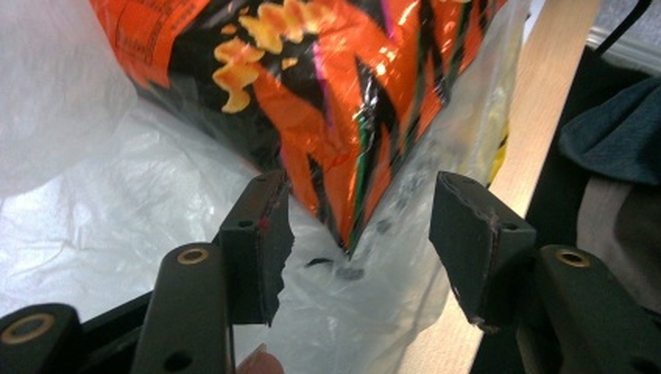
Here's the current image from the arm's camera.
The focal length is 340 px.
Is it point (44,108) or point (426,105) that's closer to the camera?
Answer: point (426,105)
Looking at this photo, what's the depth of point (86,155) (mm)? Leave out the unit.
Answer: 184
For this image, determine the depth of point (105,275). Answer in mm. Leave out the unit.
Answer: 155
Judge whether point (264,108) lies more than 100 mm away from the camera.
Answer: Yes.
What distance separates point (424,63) from point (105,275) (mm)? Leave out the unit.
Answer: 170
Judging by depth only, is point (549,100) nearer to the viewer than point (424,63)?
Answer: No.
